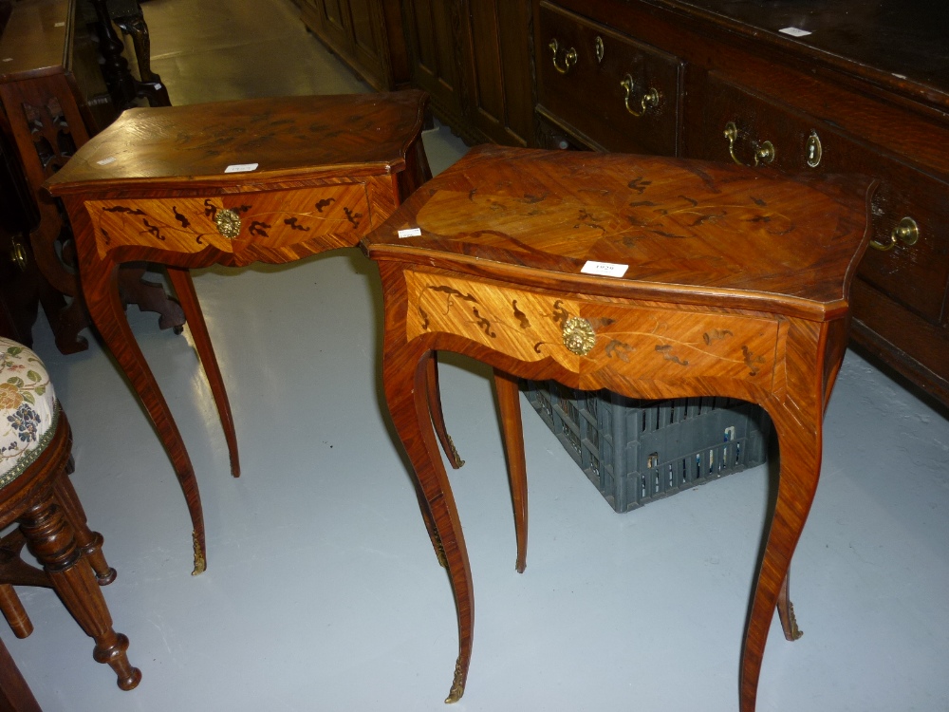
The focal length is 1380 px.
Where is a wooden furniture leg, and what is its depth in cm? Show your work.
Position in the image: (431, 482)
Edges: (394, 337), (459, 699)
Size in the image = √((459 − 394)² + (699 − 337)²) = 368 px
True size ≈ 46.9 cm
Depth = focal length × true size ÷ size in the image = 1380 × 46.9 ÷ 368 = 175.9 cm
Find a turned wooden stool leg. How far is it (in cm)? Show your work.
Position in the image: (77, 585)
Edges: (33, 505), (132, 687)
Size in the image = √((132 − 33)² + (687 − 505)²) = 207 px
True size ≈ 29.3 cm
Depth = focal length × true size ÷ size in the image = 1380 × 29.3 ÷ 207 = 195.3 cm
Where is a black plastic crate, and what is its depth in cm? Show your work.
Position in the image: (651, 440)
Edges: (548, 426), (767, 451)
Size in the image = √((767 − 548)² + (451 − 426)²) = 220 px
True size ≈ 34.9 cm
Depth = focal length × true size ÷ size in the image = 1380 × 34.9 ÷ 220 = 218.9 cm
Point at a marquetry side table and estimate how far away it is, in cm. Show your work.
Position in the image: (229, 213)
Edges: (92, 319), (418, 91)
Size in the image = √((418 − 92)² + (319 − 91)²) = 398 px
True size ≈ 55.2 cm
Depth = focal length × true size ÷ size in the image = 1380 × 55.2 ÷ 398 = 191.4 cm
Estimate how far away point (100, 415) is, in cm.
267.7
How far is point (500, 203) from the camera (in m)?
1.67
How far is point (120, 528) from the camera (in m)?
2.35
